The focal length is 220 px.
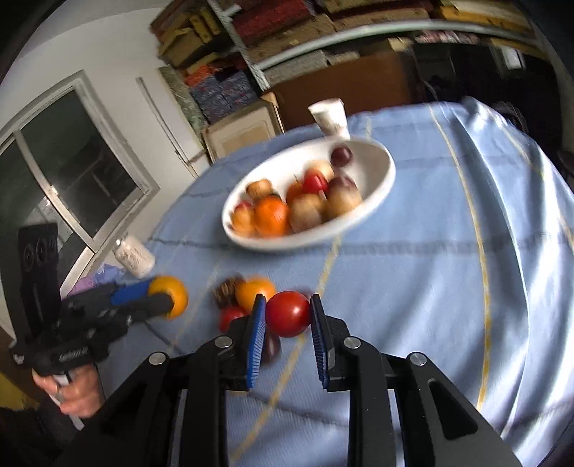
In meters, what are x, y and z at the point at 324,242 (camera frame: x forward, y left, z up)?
(0.250, -0.041, 0.003)

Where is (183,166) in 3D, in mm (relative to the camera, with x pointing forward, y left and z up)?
(1435, 779, 581)

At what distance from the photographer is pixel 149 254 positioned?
15.91 inches

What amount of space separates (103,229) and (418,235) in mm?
1547

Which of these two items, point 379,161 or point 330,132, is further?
point 330,132

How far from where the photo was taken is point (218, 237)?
14.12 inches

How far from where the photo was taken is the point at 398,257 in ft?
0.637

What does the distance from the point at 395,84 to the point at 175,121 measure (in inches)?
58.23

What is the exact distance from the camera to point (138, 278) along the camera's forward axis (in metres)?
0.393

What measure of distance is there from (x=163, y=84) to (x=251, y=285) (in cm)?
178.6

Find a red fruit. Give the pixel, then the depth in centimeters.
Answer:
[287, 313], 11.6 centimeters

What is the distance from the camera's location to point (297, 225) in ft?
0.793

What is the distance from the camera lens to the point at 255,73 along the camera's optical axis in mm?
1075

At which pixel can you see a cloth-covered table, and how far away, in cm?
(430, 287), 15.9 cm

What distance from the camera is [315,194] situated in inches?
9.62

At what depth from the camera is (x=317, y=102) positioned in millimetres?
1093

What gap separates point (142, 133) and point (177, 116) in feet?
1.027

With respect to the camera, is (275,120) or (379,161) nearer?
(379,161)

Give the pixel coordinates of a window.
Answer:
[72, 172]

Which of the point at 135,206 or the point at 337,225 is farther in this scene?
the point at 135,206
